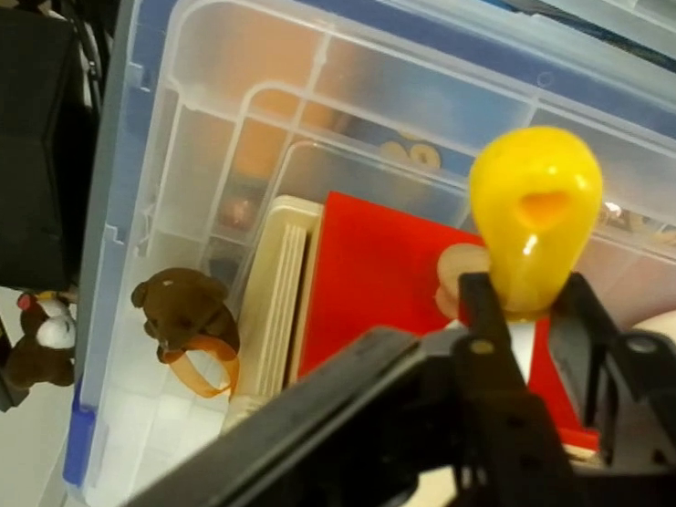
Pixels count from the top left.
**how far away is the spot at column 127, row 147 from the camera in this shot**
29.1 cm

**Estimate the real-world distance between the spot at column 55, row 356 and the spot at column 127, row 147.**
30.1 cm

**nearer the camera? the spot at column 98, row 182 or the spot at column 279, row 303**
the spot at column 279, row 303

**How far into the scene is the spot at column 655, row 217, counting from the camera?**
28.5 cm

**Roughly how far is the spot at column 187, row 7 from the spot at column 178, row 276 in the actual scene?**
12.4 cm

